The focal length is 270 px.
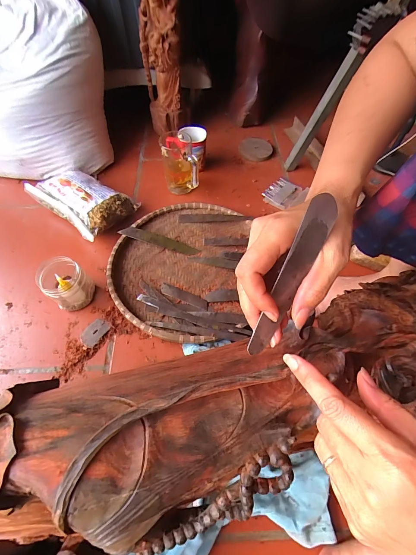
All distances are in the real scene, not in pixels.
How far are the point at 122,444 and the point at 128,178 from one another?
2.423 ft

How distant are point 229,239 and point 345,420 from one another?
1.541 ft

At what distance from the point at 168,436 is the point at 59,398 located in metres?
0.096

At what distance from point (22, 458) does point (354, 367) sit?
0.290m

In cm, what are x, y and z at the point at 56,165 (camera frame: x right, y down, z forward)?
(-38.7, -28.7, 69.8)

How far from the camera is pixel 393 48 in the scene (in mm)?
264

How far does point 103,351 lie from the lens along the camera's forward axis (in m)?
0.485

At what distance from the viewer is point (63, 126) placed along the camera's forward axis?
661 mm

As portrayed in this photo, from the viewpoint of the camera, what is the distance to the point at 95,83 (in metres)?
0.689

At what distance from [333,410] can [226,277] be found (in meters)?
0.407

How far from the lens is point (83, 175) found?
655 mm

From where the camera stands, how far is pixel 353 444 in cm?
16.8

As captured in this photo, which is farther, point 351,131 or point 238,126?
point 238,126

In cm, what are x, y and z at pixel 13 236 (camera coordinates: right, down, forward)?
(-45.9, -9.7, 64.3)

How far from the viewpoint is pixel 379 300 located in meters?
0.308

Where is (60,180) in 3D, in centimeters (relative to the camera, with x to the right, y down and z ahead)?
(-34.2, -22.5, 63.4)

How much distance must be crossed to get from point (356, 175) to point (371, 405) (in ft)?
0.609

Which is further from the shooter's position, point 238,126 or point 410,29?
point 238,126

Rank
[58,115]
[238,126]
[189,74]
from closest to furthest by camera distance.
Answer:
[58,115], [189,74], [238,126]

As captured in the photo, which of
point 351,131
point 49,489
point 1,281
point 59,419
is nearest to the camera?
point 49,489

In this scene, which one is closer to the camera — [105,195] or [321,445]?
[321,445]

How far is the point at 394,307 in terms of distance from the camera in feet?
0.960

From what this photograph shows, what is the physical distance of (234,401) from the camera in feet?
0.754
